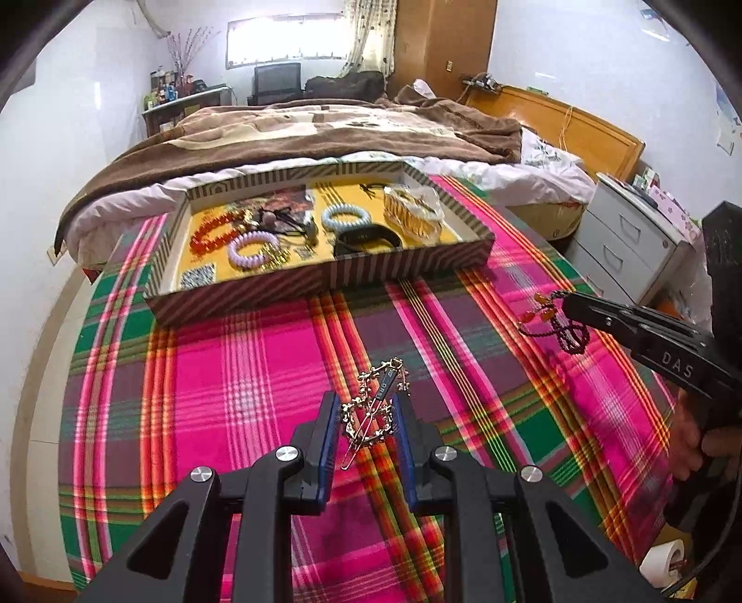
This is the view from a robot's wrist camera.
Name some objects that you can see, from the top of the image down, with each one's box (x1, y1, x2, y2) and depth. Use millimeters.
1. brown blanket: [55, 91, 521, 252]; 683 mm
2. striped cardboard box: [144, 161, 495, 327]; 188 mm
3. red bead bracelet: [190, 211, 245, 257]; 257 mm
4. black wristband: [333, 224, 403, 258]; 265 mm
5. purple coil hair tie: [228, 231, 280, 270]; 240 mm

